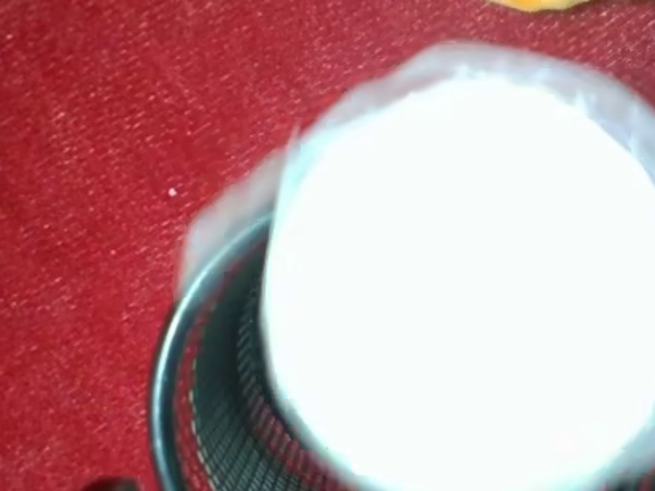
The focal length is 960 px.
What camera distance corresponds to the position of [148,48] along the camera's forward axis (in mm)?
261

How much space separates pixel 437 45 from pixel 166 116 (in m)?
0.07

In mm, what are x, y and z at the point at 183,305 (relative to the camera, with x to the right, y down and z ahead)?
(-25, 11, 169)

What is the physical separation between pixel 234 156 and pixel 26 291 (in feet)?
0.23

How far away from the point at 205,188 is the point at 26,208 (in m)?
0.05

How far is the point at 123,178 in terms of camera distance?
265 mm

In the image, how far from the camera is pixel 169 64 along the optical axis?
0.858ft

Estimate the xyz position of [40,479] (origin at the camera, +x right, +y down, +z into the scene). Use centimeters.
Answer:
(-8.1, 6.6, 27.3)

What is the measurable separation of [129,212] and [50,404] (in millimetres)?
59

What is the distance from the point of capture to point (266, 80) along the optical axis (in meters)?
0.26

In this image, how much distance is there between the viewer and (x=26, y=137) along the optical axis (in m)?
0.27

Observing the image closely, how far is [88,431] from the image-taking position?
271 millimetres

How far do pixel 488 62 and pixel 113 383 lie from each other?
0.13m

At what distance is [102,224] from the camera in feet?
0.87

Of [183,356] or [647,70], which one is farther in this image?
[647,70]

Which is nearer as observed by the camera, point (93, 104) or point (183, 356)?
point (183, 356)

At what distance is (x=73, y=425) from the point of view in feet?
0.89

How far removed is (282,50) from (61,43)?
58mm

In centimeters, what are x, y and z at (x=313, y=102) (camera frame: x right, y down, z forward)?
(-0.4, -3.8, 26.0)

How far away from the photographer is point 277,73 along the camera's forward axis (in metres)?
0.26

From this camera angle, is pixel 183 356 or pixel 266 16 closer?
pixel 183 356
